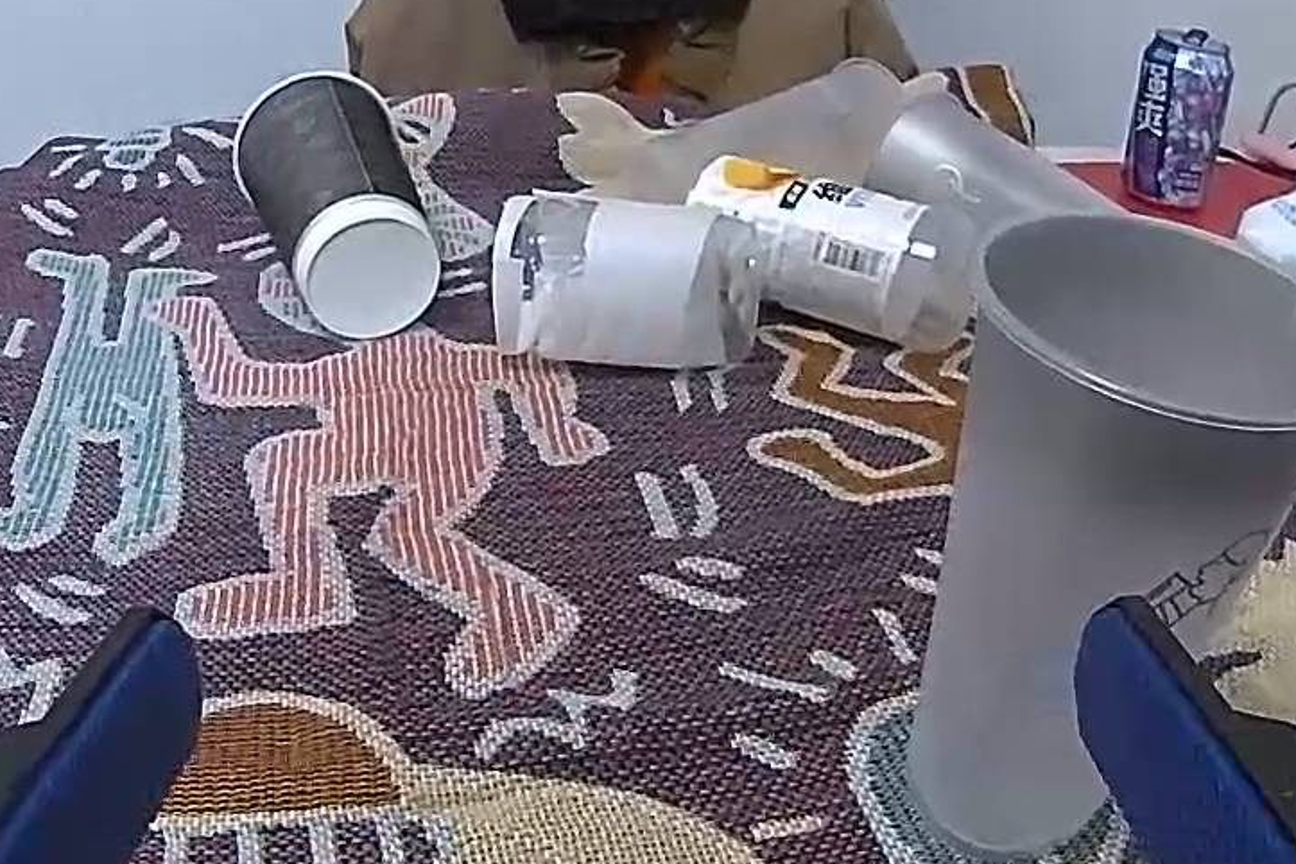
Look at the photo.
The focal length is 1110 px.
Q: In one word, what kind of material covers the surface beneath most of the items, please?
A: Fabric
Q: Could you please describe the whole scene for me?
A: Several cups and clear containers, most of them lying on their sides, are spread over a woven cloth with bold cartoon-like figures. A tall grey translucent cup is in the right foreground, and a drink can is at the back right. Two blue gripper fingers reach in from the lower corners.
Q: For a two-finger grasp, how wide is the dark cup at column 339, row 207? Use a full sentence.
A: The dark cup at column 339, row 207 is roughly 0.067 m across.
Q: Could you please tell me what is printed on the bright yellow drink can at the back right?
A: The can at the back right is not yellow; it is dark blue and purple with white lettering on it.
